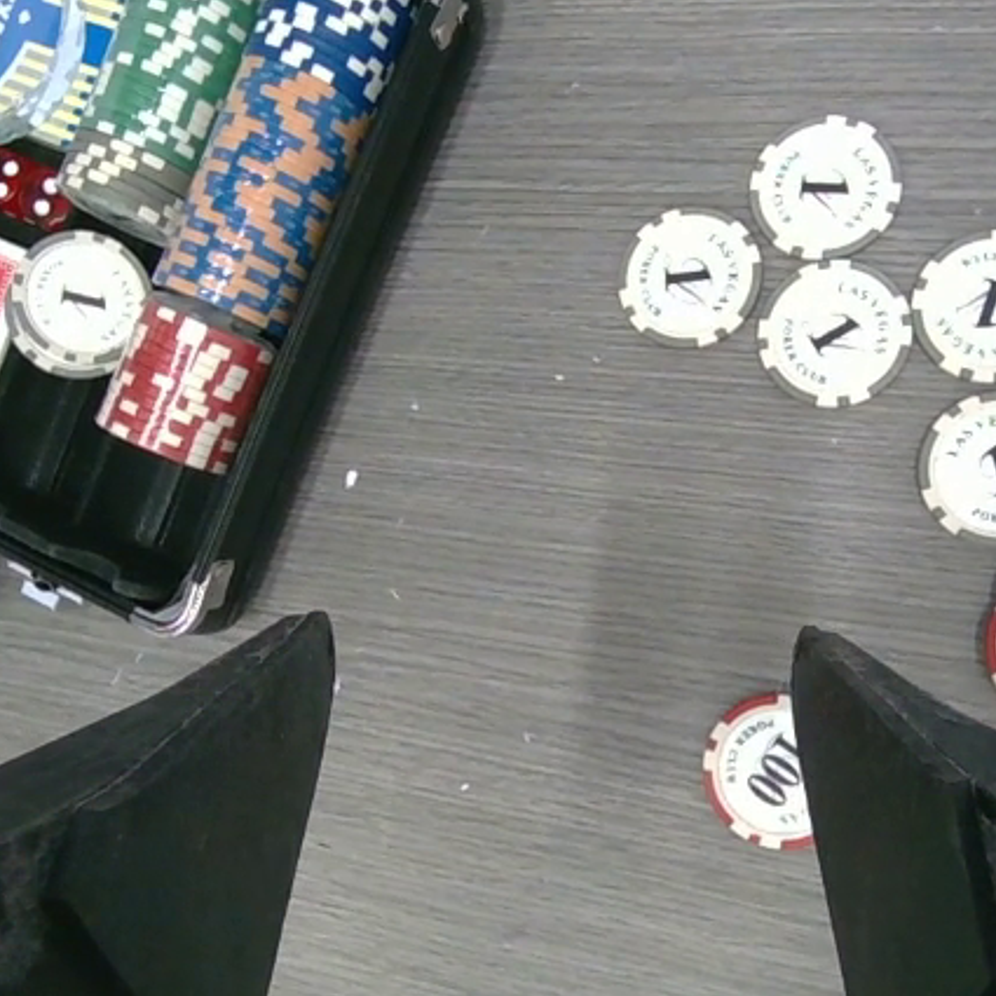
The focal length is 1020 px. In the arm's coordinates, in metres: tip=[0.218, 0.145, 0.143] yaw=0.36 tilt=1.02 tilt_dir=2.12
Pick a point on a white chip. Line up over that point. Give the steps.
White chip: pixel (994, 291)
Spot straight below the gripper: (705, 649)
Error right in the image ≈ 0.076 m
Error up in the image ≈ 0.092 m
Image right, in the arm's axes = (cos(yaw), sin(yaw)) = (cos(0.36), sin(0.36)) = (0.936, 0.352)
Image up, in the arm's axes = (-sin(yaw), cos(yaw)) = (-0.352, 0.936)
Move = error right × image right + error up × image up = 0.076 × (0.936, 0.352) + 0.092 × (-0.352, 0.936) = (0.039, 0.113) m
Goal = tip + move = (0.218, 0.145) + (0.039, 0.113) = (0.257, 0.258) m
Length of the move = √(0.039² + 0.113²) = 0.120 m
Lined up already (within 0.02 m)? 0.120 ≥ 0.02, so no
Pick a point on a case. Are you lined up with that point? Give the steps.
Case: pixel (137, 537)
Spot straight below the gripper: (705, 649)
Error right in the image ≈ -0.167 m
Error up in the image ≈ 0.032 m
Image right, in the arm's axes = (cos(yaw), sin(yaw)) = (cos(0.36), sin(0.36)) = (0.936, 0.352)
Image up, in the arm's axes = (-sin(yaw), cos(yaw)) = (-0.352, 0.936)
Move = error right × image right + error up × image up = -0.167 × (0.936, 0.352) + 0.032 × (-0.352, 0.936) = (-0.168, -0.029) m
Goal = tip + move = (0.218, 0.145) + (-0.168, -0.029) = (0.050, 0.116) m
Length of the move = √((-0.168)² + (-0.029)²) = 0.170 m
Lined up (within 0.02 m)? 0.170 ≥ 0.02, so no
